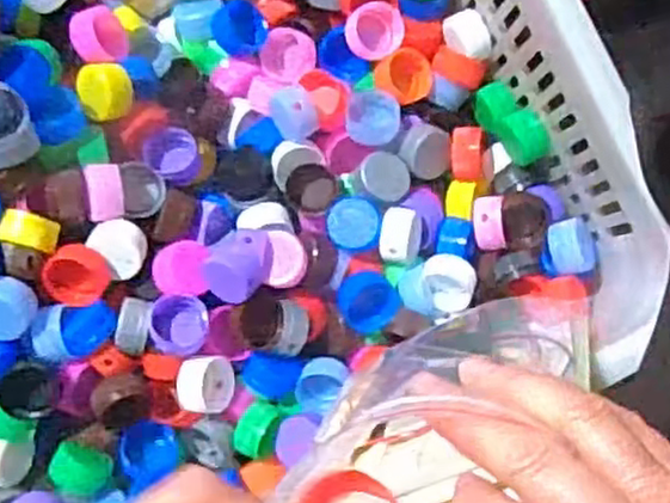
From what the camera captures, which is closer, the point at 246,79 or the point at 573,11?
the point at 573,11

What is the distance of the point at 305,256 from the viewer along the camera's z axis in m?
0.502

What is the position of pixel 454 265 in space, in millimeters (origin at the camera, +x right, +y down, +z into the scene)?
(70, 8, 505)

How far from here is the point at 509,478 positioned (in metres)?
0.255

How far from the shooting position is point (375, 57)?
0.520 meters

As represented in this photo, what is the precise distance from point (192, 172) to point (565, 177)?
22.3cm

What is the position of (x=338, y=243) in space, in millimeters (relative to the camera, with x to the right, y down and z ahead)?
(2, -5, 502)

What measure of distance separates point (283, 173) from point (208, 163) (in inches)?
2.38

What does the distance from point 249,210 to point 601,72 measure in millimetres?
217

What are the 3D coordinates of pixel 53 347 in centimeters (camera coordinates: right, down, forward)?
(-15.2, 5.1, 47.5)

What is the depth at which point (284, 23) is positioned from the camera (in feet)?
1.789

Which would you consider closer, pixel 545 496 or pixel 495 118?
pixel 545 496

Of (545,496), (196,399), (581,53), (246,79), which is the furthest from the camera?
(246,79)

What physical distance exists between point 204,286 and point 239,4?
6.93 inches

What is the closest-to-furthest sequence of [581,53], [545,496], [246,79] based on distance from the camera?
1. [545,496]
2. [581,53]
3. [246,79]

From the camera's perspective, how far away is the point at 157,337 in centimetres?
48.4

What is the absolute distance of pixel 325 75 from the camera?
1.693 feet

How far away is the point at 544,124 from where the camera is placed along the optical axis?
0.505m

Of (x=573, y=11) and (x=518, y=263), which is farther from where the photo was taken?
(x=518, y=263)

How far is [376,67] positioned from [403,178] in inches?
2.74

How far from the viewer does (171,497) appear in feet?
0.801

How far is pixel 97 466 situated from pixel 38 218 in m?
0.143

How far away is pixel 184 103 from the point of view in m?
0.542
